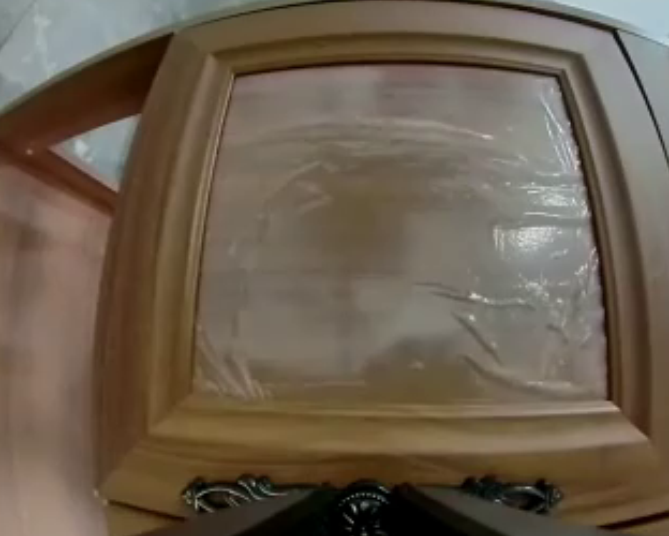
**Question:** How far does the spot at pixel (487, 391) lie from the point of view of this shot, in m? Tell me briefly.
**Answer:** The estimated depth of the spot at pixel (487, 391) from the camera is 0.10 meters.

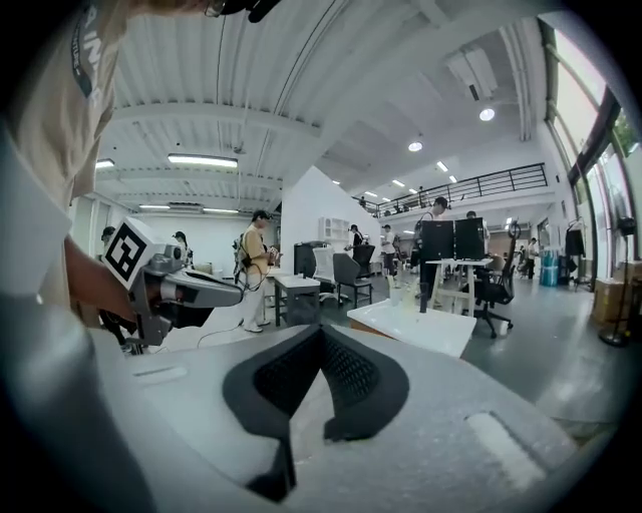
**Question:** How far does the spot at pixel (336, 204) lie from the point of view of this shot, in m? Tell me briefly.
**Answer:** The estimated depth of the spot at pixel (336, 204) from the camera is 4.56 meters.

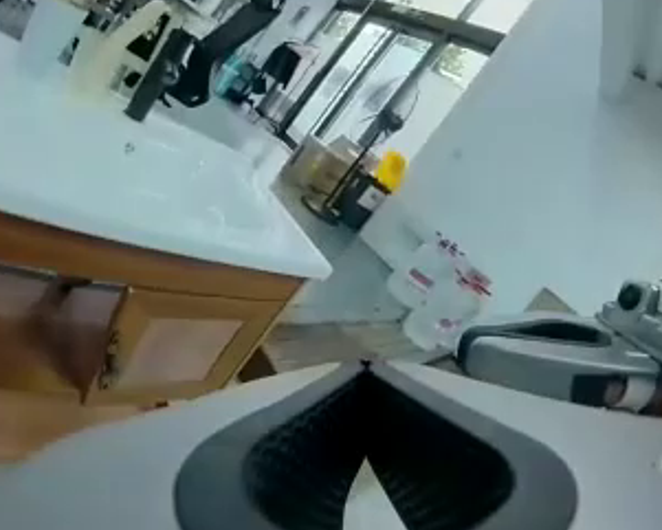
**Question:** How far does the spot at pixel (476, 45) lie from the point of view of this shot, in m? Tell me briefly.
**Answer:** The estimated depth of the spot at pixel (476, 45) from the camera is 3.09 meters.

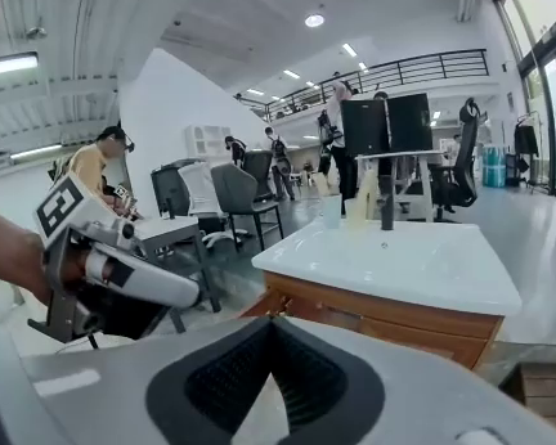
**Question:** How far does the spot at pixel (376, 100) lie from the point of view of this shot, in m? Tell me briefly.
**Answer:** The estimated depth of the spot at pixel (376, 100) from the camera is 1.37 meters.

